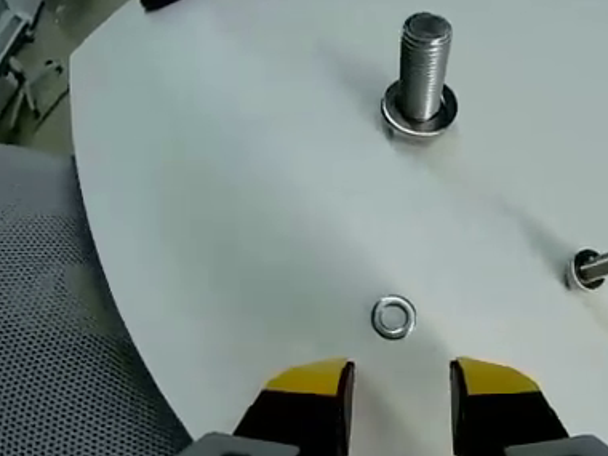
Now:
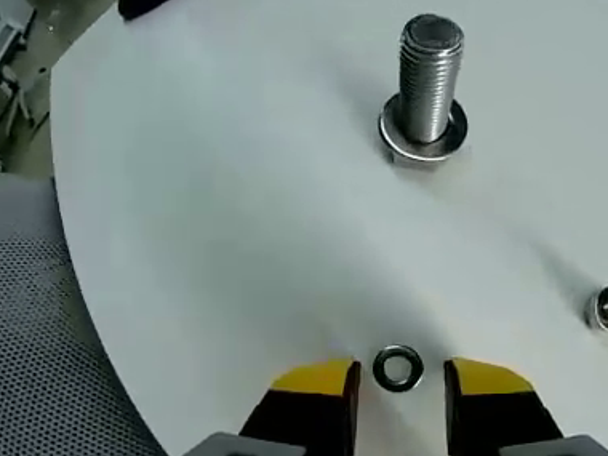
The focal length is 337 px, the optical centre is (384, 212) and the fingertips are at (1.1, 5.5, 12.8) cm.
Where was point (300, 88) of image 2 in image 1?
[310, 77]
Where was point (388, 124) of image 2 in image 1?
[389, 105]
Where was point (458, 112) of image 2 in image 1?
[449, 96]
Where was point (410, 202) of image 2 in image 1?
[406, 176]
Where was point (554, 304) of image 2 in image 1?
[535, 270]
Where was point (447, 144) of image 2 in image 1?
[439, 122]
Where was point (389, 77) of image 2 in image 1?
[391, 67]
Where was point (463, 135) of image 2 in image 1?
[453, 115]
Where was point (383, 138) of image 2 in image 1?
[384, 116]
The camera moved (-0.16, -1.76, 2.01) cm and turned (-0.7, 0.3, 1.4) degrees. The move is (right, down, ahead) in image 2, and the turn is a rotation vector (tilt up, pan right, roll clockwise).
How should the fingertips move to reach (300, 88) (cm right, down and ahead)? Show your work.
Same point in image 1: (310, 77)
Lens distortion: too large to triangulate
Depth by eye ≈ 17.3 cm
Right of the camera ≈ -4.7 cm
Down from the camera ≈ -6.8 cm
From the fingertips = (right, down, depth) - fingertips = (-4.7, -6.8, 17.3) - (1.1, 5.5, 12.8) = (-5.8, -12.3, 4.5) cm
Between the fingers? no
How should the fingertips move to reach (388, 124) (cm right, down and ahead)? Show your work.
Same point in image 1: (389, 105)
Lens distortion: small
Without the rotation = (389, 105) rotated by (0.7, -0.3, -1.4) degrees = (385, 100)
Parallax in y = 100 - 124 = -24 px
Pixels from centre = 100 - 212 = -112 px
Depth = (focal length × move down - pixels from centre × move ahead) / parallax = (337 × (-1.76) - (-112) × 2.01) / (-24) = (-593.12 - (-225.12)) / (-24) = -368 / (-24) = 15.3 cm
Right of the camera = (x - centre x) × depth / focal length = (388 - 384) × 15.3 / 337 = 0.2 cm
Down from the camera = (y - centre y) × depth / focal length = (124 - 212) × 15.3 / 337 = -4.0 cm
From the fingertips = (right, down, depth) - fingertips = (0.2, -4.0, 15.3) - (1.1, 5.5, 12.8) = (-0.9, -9.5, 2.5) cm
Between the fingers? no
